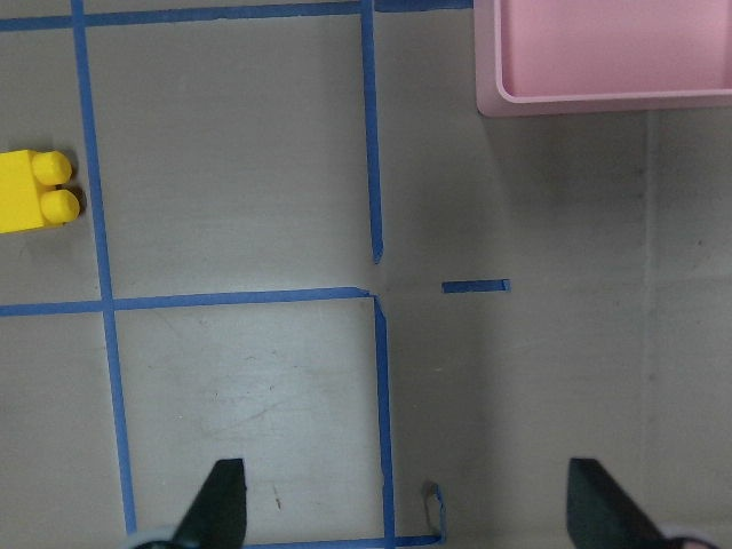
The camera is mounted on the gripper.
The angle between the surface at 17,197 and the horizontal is 1 degree.
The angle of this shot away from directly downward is 7 degrees.
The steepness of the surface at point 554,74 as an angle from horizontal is 1 degree.
